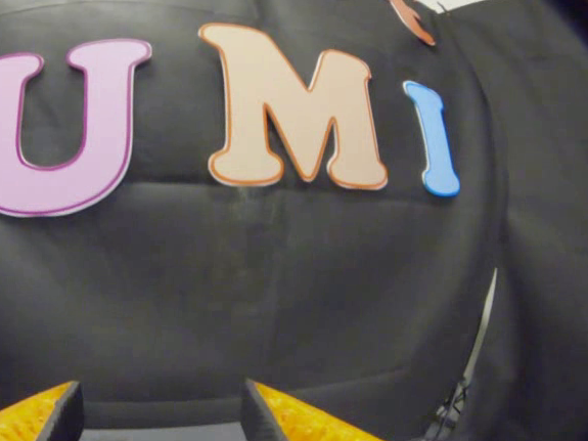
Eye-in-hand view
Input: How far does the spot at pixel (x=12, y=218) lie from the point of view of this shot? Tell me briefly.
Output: 32.7 centimetres from the camera.
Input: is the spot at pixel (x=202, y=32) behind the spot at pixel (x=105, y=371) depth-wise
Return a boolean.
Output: True
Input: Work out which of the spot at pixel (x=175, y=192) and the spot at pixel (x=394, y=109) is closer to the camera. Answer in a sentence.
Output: The spot at pixel (x=175, y=192) is the nearer one.
